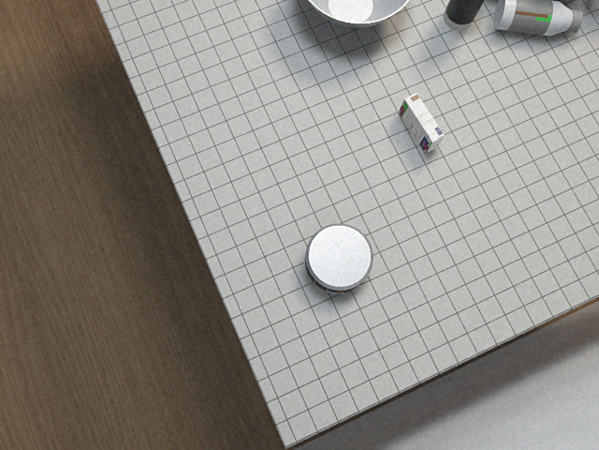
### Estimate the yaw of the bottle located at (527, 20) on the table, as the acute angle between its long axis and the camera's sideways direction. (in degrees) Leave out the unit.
7

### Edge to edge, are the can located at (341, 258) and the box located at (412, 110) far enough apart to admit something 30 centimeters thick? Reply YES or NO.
NO

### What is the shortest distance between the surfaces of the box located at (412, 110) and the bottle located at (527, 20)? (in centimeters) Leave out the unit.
17

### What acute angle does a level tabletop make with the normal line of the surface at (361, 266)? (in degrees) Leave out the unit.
90

